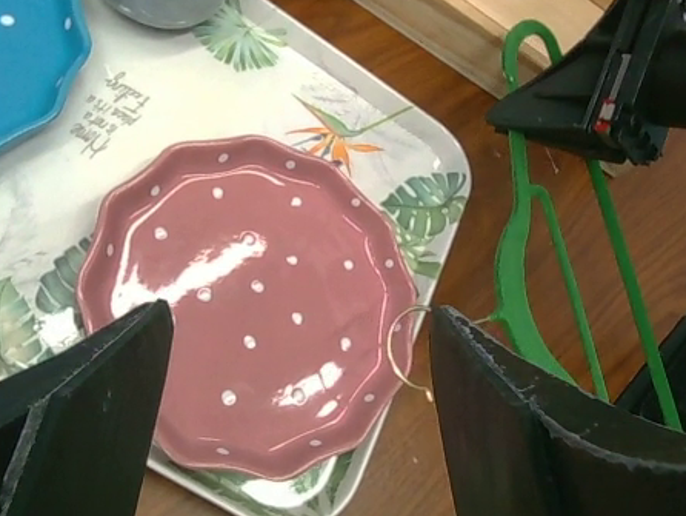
Prompt: Is it the point at x=243, y=48 or the point at x=657, y=438 that's farther from the camera? Tell me briefly.
Response: The point at x=243, y=48, it's more distant.

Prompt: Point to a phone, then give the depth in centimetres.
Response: I don't see the phone anywhere in the frame.

Prompt: Give the pixel coordinates of a pink plate.
Response: x=246, y=298

